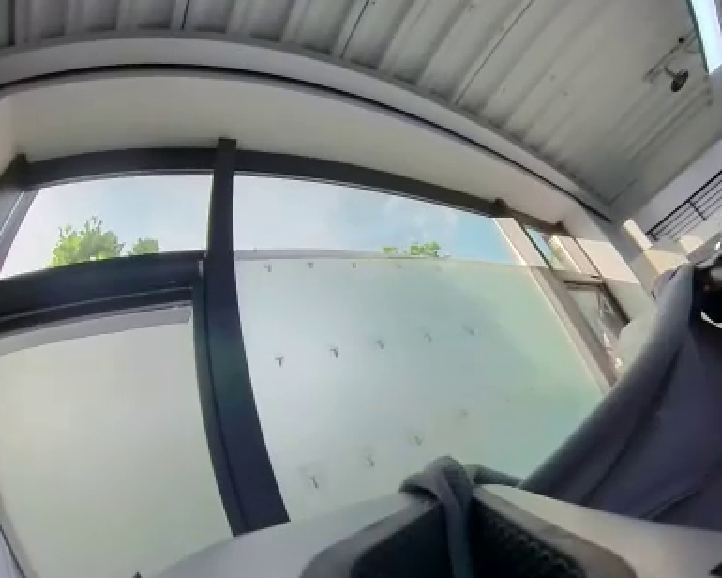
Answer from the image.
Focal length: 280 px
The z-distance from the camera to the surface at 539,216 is 2.17 m.
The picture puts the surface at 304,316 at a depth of 0.90 m.
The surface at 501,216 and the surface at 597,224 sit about 1.18 m from each other.
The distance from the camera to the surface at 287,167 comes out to 1.31 m.
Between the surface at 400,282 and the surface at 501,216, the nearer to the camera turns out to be the surface at 400,282.
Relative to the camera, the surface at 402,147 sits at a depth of 1.43 m.
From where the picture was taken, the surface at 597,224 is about 2.05 m away.
